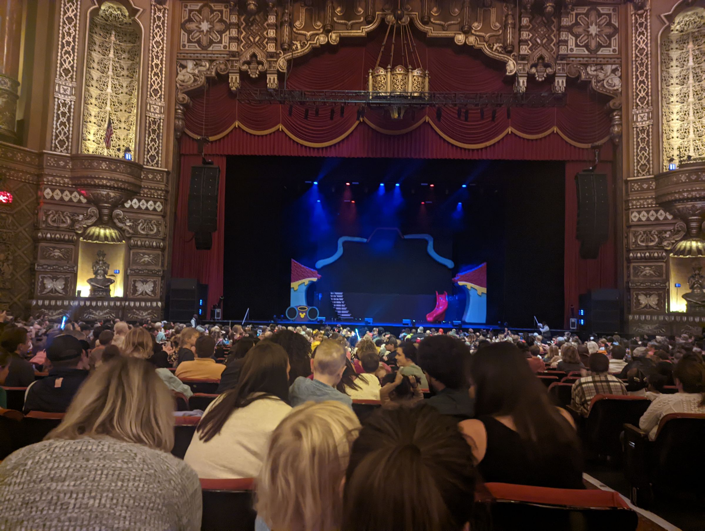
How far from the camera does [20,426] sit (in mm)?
3248

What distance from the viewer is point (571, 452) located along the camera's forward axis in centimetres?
212

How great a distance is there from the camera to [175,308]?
15266 mm

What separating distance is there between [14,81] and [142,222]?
4759 mm

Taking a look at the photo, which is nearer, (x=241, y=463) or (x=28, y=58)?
(x=241, y=463)

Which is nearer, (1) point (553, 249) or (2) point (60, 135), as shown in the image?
(2) point (60, 135)

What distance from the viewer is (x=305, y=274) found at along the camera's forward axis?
21.2 meters

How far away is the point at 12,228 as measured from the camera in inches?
535

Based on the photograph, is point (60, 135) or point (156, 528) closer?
point (156, 528)

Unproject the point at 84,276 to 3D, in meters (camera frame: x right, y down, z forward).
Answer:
(-7.71, 0.32, 15.20)

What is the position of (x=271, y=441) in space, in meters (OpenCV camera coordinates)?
(-0.20, 0.44, 1.31)

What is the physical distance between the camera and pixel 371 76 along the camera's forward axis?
621 inches

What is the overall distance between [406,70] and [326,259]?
8626 mm

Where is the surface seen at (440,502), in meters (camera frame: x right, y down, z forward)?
(0.17, 0.46, 1.03)

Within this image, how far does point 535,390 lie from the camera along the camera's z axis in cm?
220

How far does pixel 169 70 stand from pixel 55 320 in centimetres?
802

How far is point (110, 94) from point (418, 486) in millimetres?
17286

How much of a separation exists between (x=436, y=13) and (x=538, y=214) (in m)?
7.19

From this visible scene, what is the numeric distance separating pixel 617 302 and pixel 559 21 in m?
8.64

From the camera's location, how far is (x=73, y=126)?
14.5 meters

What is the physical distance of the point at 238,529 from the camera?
2020mm

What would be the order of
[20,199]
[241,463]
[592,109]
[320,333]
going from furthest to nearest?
[592,109]
[20,199]
[320,333]
[241,463]

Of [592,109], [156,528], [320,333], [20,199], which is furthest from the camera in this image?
[592,109]
